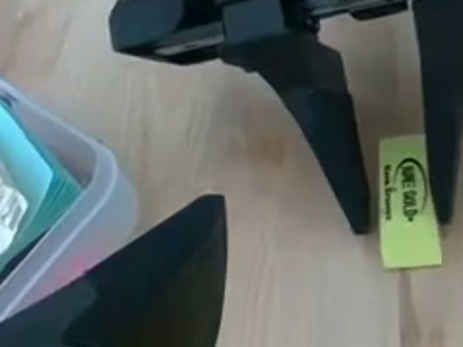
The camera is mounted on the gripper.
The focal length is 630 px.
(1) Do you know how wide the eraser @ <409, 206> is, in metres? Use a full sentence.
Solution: In reality, the eraser @ <409, 206> is 0.018 m wide.
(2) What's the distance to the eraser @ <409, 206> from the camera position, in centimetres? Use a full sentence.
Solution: The depth of the eraser @ <409, 206> is 22.2 cm.
